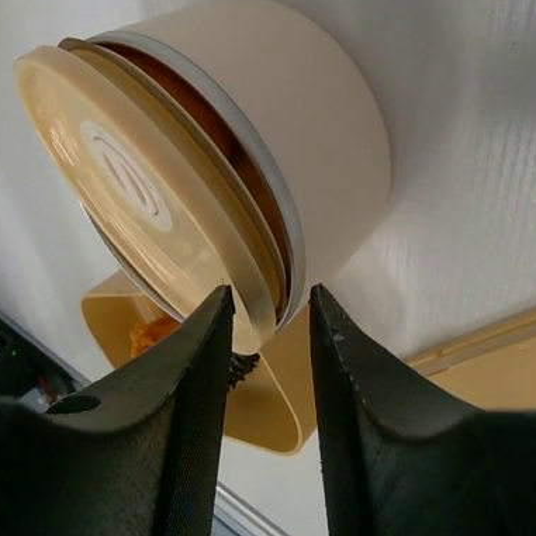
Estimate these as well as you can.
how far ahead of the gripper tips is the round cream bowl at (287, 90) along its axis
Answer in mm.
Approximately 48 mm.
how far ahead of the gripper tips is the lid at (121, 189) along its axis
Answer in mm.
Approximately 44 mm.
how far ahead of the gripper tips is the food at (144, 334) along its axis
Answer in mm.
Approximately 93 mm.
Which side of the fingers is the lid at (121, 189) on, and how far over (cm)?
Left 4.9 cm.
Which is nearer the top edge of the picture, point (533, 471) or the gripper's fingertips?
The gripper's fingertips.
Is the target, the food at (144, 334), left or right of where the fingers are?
Left.
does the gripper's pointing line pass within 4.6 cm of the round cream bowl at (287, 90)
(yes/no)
Yes.
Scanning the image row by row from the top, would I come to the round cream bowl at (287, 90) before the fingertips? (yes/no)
Yes.
